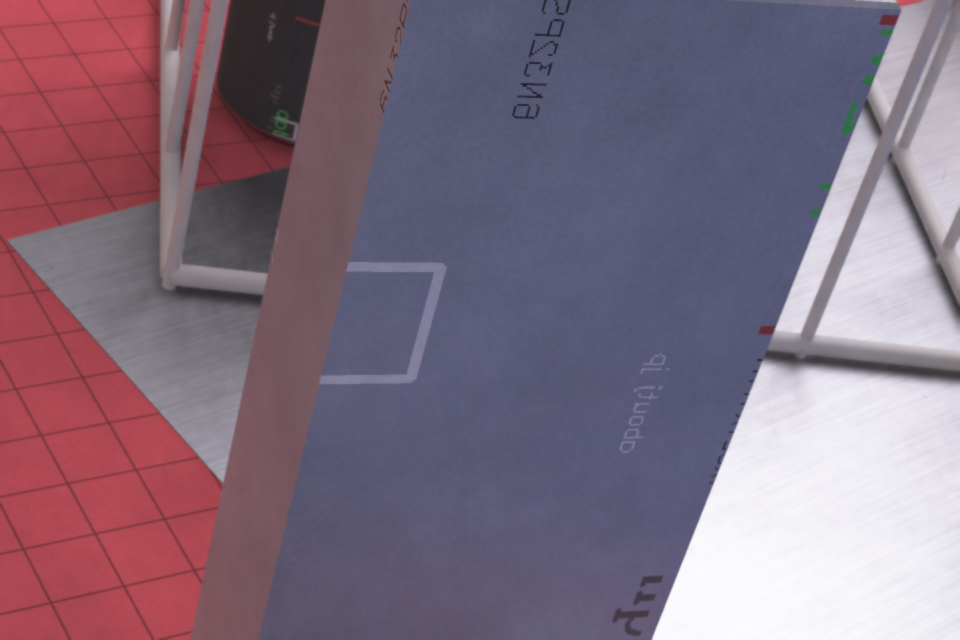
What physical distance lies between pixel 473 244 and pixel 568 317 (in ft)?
0.084

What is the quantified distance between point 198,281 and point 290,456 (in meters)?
0.166

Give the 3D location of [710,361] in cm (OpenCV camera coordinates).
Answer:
(4.1, 0.7, 38.7)

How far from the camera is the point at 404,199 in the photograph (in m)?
0.344

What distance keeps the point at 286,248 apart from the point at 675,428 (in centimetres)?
7.7

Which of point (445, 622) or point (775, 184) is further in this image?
point (445, 622)

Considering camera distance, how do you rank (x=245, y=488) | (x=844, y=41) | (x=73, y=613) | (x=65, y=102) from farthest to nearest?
(x=65, y=102) → (x=73, y=613) → (x=245, y=488) → (x=844, y=41)

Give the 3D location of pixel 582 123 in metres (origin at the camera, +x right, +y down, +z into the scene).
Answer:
(0.016, -0.031, 0.344)

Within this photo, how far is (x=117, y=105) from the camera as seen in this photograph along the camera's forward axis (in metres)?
0.600

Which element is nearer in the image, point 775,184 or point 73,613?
point 775,184

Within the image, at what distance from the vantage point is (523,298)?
365mm

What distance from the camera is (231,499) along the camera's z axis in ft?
1.379

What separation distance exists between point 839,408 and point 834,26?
234 mm

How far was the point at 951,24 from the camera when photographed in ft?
2.097

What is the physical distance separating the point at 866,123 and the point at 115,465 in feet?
0.967

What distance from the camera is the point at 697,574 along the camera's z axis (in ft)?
1.655

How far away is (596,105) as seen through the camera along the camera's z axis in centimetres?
34.3

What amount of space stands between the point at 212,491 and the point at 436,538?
0.106 metres

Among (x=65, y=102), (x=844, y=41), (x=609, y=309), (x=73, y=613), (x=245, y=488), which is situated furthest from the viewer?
(x=65, y=102)

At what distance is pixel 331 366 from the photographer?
1.191 feet

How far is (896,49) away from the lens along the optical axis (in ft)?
2.385

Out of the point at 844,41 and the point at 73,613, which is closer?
the point at 844,41

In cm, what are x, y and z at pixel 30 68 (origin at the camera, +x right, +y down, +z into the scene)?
(-12.3, -6.9, 60.4)
